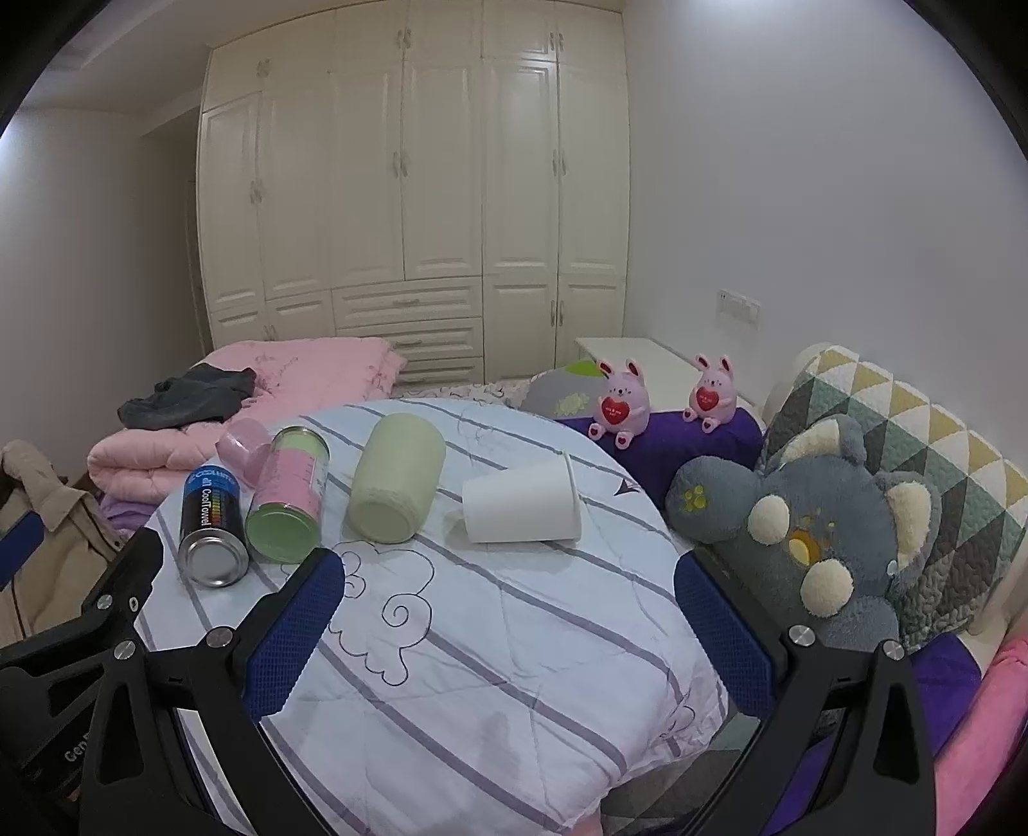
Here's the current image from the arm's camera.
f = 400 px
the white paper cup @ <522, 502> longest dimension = 3.4 in
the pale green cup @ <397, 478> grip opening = 2.8 in
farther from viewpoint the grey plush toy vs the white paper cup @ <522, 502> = the grey plush toy
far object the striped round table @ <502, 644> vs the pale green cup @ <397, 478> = the pale green cup
